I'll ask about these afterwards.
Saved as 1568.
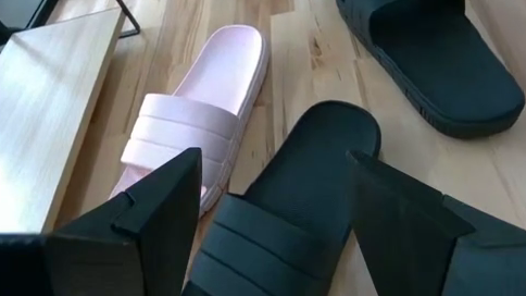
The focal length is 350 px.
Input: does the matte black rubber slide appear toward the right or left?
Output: right
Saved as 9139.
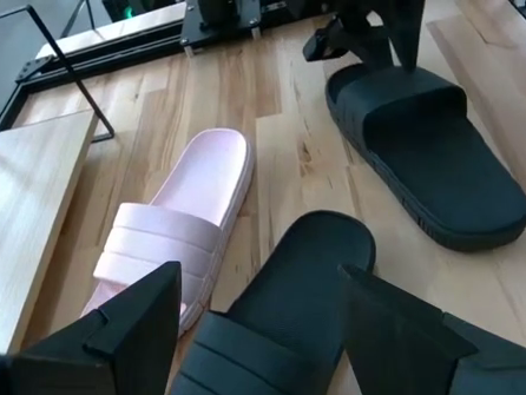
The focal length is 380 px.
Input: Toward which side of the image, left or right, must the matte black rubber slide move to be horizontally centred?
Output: left
